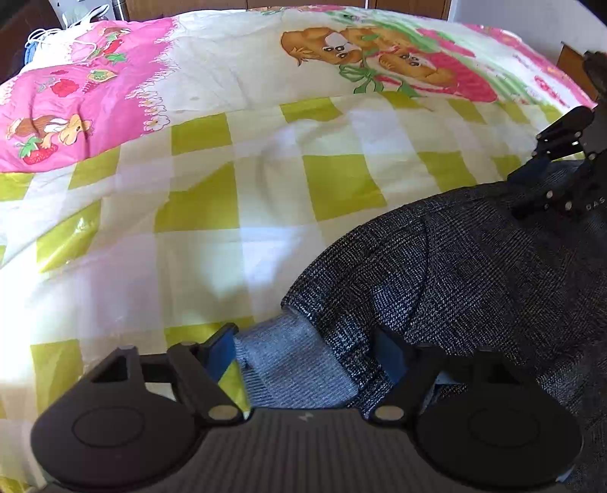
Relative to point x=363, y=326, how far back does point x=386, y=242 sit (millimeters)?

Roughly 24mm.

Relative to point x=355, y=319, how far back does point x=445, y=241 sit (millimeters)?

Roughly 23mm.

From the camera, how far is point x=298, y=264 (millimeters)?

Roughly 179mm.

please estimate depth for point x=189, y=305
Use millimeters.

About 158mm.

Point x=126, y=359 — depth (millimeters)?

It's about 78mm away.

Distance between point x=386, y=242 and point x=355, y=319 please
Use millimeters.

Approximately 54mm.

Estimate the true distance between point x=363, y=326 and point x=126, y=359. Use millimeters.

Best guess: 117mm.

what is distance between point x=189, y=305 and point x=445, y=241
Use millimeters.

170mm

